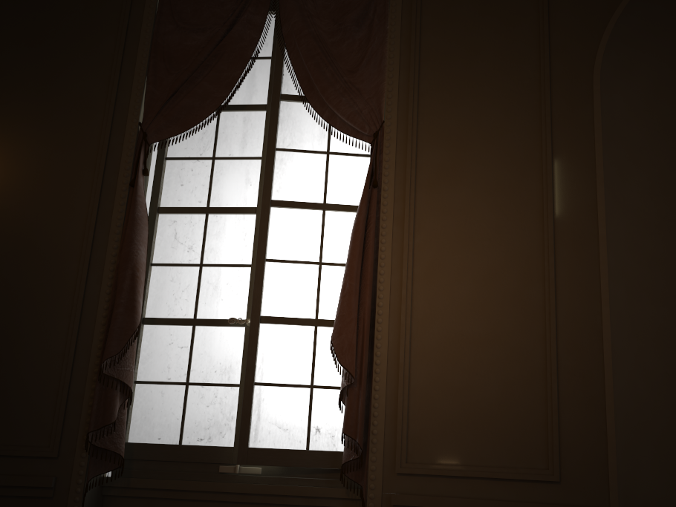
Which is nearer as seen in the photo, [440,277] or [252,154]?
[440,277]

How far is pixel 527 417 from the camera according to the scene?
261 cm

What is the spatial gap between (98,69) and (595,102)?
2.55 metres

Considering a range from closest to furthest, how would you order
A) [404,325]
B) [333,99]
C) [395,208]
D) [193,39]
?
[404,325] → [395,208] → [333,99] → [193,39]

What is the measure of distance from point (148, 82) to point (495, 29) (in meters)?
1.84

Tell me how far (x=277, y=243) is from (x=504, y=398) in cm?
141

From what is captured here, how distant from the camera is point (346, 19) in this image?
3540mm

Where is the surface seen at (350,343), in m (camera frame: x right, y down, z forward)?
(0.06, 0.41, 2.96)

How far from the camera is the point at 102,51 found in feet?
12.1

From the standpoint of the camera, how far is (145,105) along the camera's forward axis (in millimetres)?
3624

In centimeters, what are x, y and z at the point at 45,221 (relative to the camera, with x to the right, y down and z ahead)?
(-145, -15, 339)

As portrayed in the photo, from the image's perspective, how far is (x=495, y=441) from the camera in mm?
2647

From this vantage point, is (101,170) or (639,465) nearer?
(639,465)

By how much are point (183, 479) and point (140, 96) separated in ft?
6.57

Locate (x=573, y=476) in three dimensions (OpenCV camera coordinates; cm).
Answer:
(91, 86, 244)

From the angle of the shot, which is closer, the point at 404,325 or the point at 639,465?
the point at 639,465

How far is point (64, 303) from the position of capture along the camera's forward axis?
328 cm

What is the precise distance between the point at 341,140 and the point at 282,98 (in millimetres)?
401

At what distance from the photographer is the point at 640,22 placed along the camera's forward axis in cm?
293

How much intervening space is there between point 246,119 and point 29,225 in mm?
1256

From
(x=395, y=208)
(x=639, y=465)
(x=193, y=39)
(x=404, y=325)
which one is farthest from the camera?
(x=193, y=39)

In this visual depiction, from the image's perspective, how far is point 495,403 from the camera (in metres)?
2.69

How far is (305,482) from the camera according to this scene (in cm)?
311
